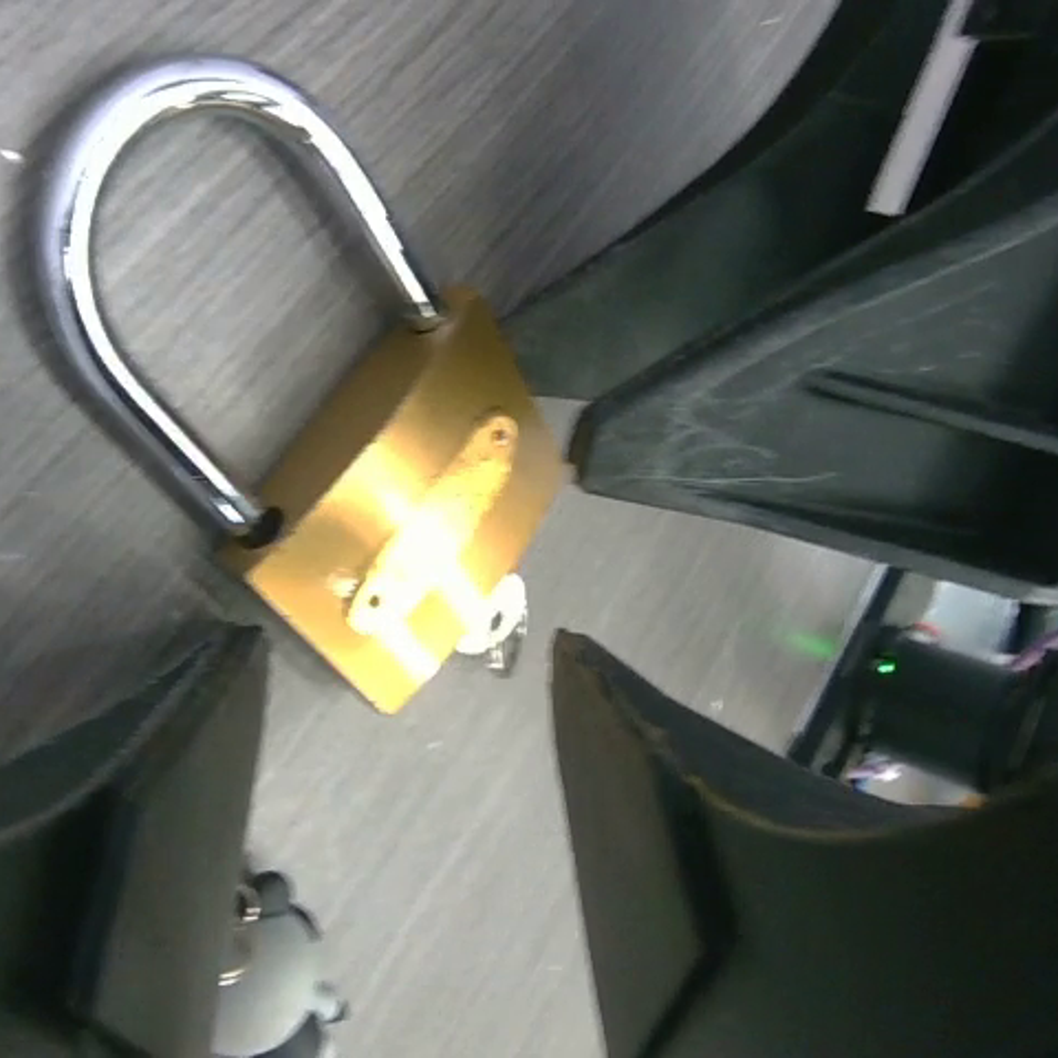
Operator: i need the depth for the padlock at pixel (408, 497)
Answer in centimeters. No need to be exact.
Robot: 15 cm
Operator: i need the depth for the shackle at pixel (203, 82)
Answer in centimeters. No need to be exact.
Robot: 12 cm
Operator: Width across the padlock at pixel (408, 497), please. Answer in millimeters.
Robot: 56 mm
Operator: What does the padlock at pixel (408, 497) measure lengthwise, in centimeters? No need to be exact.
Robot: 10 cm
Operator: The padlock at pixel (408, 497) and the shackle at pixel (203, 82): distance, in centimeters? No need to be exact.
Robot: 7 cm
